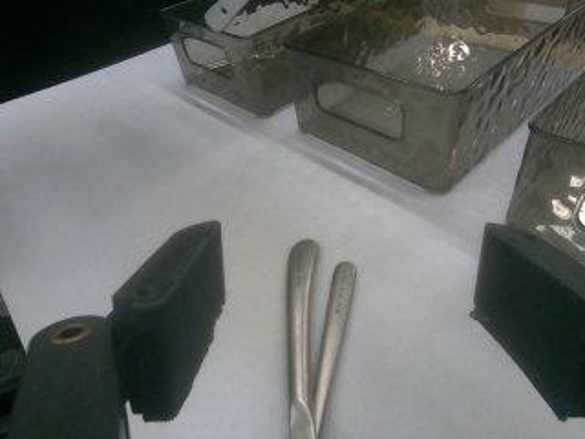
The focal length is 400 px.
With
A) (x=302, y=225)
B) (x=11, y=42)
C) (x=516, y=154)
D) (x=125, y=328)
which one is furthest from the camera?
(x=11, y=42)

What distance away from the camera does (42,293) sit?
0.258m

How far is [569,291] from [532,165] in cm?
15.0

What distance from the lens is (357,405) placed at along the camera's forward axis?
180 mm

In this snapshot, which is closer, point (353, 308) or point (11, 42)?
point (353, 308)

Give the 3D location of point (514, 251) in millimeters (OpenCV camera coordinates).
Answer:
(48, 7, 83)

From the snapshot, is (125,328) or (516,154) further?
(516,154)

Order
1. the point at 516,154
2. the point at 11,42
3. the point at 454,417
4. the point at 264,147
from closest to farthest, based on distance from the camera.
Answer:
the point at 454,417 → the point at 516,154 → the point at 264,147 → the point at 11,42

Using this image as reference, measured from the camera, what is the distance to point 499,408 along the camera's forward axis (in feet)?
0.554

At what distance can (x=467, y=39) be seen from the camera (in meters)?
0.443

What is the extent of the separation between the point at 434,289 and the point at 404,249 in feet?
0.109

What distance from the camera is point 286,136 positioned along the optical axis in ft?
1.157

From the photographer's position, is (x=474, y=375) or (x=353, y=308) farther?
(x=353, y=308)

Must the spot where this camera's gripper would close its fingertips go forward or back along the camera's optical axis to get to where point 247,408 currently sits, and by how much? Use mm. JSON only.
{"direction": "forward", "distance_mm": 75}

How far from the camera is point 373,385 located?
18.5 cm

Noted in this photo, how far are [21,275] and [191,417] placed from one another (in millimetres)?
167

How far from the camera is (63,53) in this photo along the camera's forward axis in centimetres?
96.3

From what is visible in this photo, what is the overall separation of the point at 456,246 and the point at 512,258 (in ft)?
0.535

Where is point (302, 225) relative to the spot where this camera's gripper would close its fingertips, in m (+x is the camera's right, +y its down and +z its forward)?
(-0.008, -0.002, 0.157)

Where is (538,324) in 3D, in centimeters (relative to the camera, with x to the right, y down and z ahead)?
(4.9, 2.1, 7.6)

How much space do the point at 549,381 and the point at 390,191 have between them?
0.708 ft

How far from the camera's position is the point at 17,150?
39.5cm

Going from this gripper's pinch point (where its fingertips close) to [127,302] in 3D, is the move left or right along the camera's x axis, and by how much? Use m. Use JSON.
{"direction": "left", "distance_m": 0.042}

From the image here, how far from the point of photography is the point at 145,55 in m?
0.537

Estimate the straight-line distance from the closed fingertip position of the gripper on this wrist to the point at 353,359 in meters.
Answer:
0.106

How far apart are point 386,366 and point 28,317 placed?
212 mm

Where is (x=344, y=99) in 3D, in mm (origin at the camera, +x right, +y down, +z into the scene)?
(39, -87, 288)
